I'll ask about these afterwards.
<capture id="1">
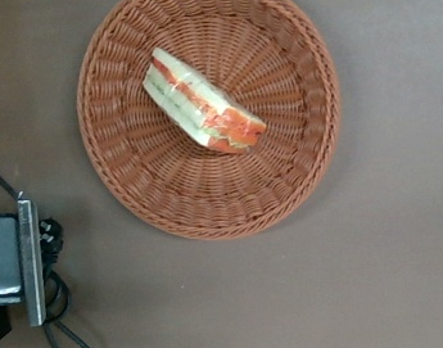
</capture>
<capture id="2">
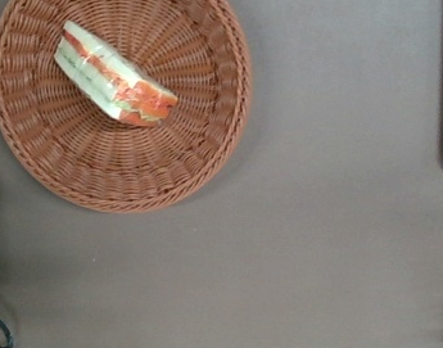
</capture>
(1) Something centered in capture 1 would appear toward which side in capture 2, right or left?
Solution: Left
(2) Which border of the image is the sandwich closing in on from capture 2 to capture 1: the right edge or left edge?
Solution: Right edge
